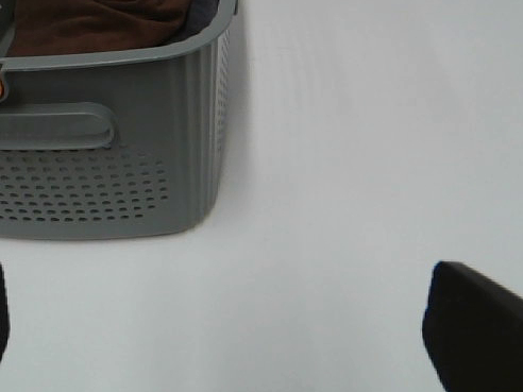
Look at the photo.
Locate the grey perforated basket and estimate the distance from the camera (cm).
x=72, y=172, 31.6 cm
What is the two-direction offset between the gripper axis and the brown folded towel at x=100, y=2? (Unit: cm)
10.5 to the left and 3.5 up
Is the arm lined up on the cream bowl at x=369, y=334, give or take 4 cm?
No cream bowl visible.
